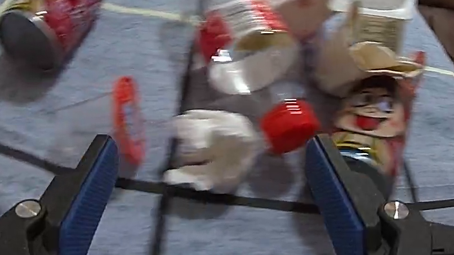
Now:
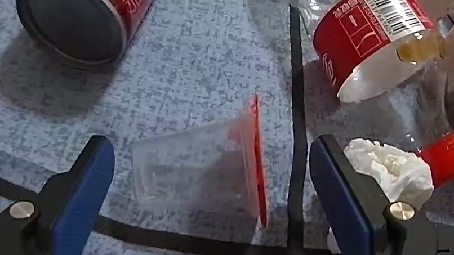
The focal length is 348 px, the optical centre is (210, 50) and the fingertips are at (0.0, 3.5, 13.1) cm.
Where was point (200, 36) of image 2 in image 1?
[117, 53]
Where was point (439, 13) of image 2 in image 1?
[316, 22]
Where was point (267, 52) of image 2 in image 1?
[166, 62]
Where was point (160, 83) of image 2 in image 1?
[87, 82]
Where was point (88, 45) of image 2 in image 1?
[38, 59]
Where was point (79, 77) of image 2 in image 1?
[35, 80]
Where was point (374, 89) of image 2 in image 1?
[252, 84]
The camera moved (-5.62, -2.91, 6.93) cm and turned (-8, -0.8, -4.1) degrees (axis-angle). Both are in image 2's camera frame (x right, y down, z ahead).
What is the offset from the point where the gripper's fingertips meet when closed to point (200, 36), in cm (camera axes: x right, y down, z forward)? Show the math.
In image 1: (117, 53)
Lens distortion: small
With the camera's turn undone = (117, 53) rotated by (8, 0.8, 4.1) degrees = (123, -2)
Shift in x = 123 − 200 = -77 px
Pixels from centre = 123 − 210 = -87 px
Depth = (focal length × move right − pixels from centre × move ahead) ÷ shift = (348 × (-5.62) − (-87) × 6.93) ÷ (-77) = (-1955.76 − (-602.91)) ÷ (-77) = -1352.85 ÷ (-77) = 17.6 cm
Right of the camera = (x − centre x) × depth ÷ focal length = (200 − 210) × 17.6 ÷ 348 = -0.5 cm
Down from the camera = (y − centre y) × depth ÷ focal length = (36 − 50) × 17.6 ÷ 348 = -0.7 cm
From the fingertips = (right, down, depth) − fingertips = (-0.5, -0.7, 17.6) − (0.0, 3.5, 13.1) = (-0.5, -4.2, 4.5) cm
Is that point where the fingertips would close? no
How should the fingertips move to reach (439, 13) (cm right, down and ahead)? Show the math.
In image 1: (316, 22)
Lens distortion: too large to triangulate
Depth by eye ≈ 18.6 cm
Right of the camera ≈ 14.7 cm
Down from the camera ≈ -2.3 cm
From the fingertips = (right, down, depth) − fingertips = (14.7, -2.3, 18.6) − (0.0, 3.5, 13.1) = (14.7, -5.8, 5.5) cm
Is that point where the fingertips would close? no
